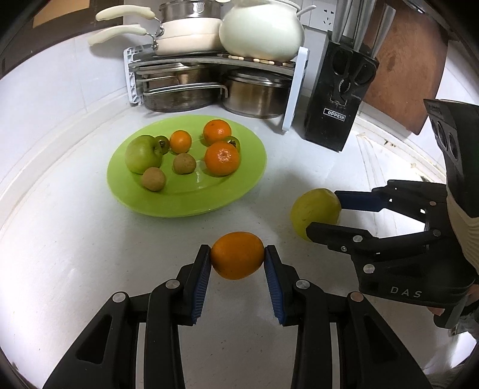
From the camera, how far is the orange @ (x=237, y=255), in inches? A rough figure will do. 4 inches
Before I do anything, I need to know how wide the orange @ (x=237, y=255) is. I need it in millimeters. 34 millimeters
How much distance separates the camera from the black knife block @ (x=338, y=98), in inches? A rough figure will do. 10 inches
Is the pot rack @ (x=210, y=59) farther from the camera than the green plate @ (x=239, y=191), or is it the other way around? The pot rack
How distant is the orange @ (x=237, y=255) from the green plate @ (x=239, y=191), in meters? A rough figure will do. 0.10 meters
